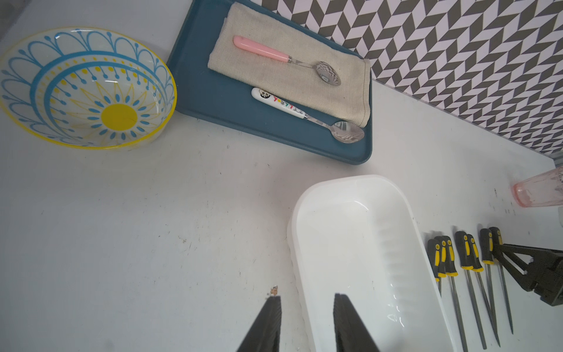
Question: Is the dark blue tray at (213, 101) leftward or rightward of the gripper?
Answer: left

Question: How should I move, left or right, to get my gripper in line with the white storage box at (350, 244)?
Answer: right

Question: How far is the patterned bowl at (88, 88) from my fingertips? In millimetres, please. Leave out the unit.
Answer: 314

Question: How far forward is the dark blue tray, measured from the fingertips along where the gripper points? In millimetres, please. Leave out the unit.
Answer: 246

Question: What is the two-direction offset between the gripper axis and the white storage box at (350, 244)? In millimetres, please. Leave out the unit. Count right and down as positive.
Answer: (84, 116)

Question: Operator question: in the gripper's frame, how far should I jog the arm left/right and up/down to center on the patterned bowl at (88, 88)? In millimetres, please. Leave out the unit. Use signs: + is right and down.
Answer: (-238, -79)

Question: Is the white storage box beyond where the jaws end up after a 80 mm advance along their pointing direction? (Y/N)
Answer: Y

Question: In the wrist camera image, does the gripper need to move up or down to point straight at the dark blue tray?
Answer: up

